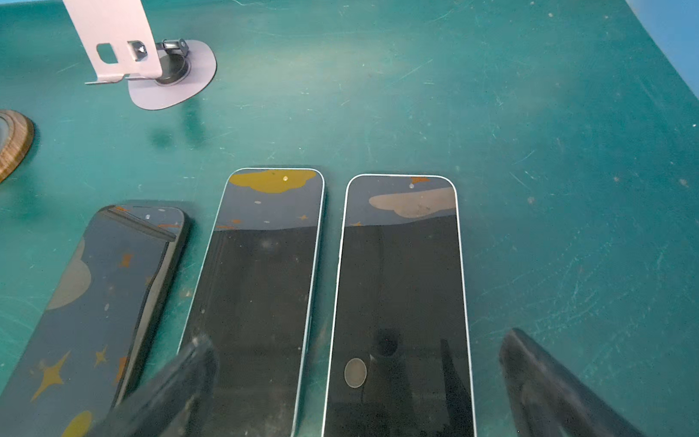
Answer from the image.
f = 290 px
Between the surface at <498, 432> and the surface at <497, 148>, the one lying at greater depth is the surface at <497, 148>.
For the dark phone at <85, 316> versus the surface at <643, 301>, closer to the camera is the surface at <643, 301>.
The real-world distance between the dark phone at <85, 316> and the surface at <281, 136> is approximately 0.164m.
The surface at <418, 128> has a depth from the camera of 0.220m.
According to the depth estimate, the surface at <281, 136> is 0.229m from the camera.
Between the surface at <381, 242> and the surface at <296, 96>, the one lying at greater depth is the surface at <296, 96>.
